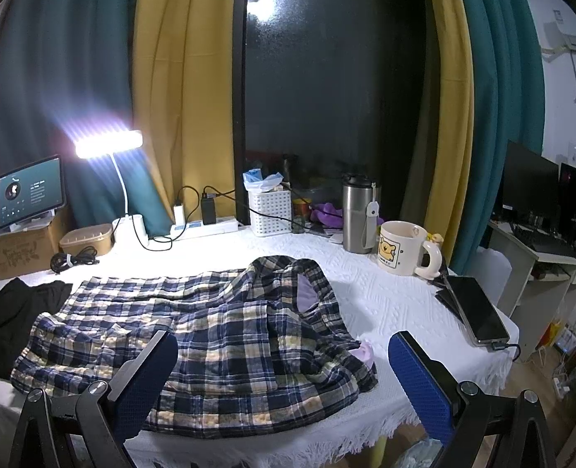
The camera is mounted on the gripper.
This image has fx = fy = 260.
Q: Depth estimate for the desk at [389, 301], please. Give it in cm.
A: About 38.6 cm
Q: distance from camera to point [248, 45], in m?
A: About 0.574 m
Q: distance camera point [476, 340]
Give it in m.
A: About 0.266 m
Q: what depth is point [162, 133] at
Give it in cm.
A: About 56.0 cm
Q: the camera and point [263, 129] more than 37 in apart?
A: No
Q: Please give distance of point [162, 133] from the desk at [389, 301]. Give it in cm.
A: About 63.6 cm
